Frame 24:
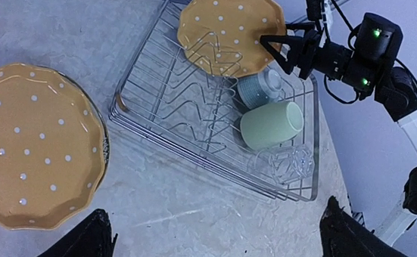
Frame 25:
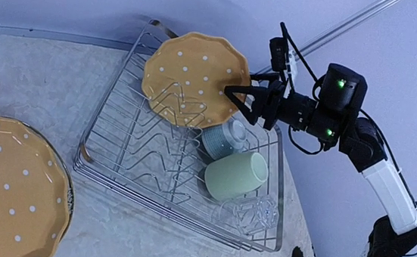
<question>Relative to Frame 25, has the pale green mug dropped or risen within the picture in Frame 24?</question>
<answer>Risen</answer>
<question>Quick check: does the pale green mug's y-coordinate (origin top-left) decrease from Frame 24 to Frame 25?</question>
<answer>No</answer>
